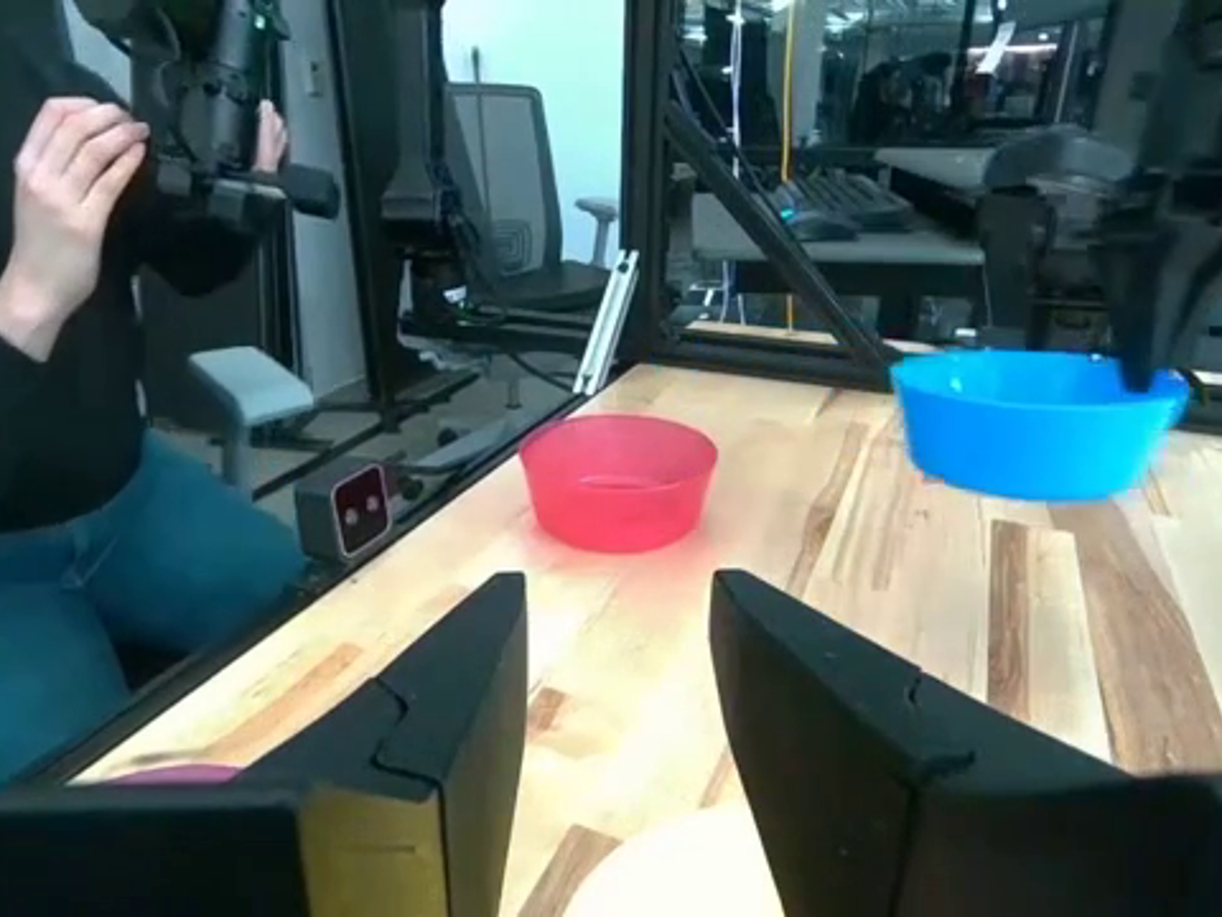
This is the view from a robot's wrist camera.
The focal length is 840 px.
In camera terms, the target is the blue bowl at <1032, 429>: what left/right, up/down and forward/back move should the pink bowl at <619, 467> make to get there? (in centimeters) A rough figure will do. 15cm to the right, then 1cm up, then 22cm back
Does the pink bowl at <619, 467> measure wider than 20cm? no
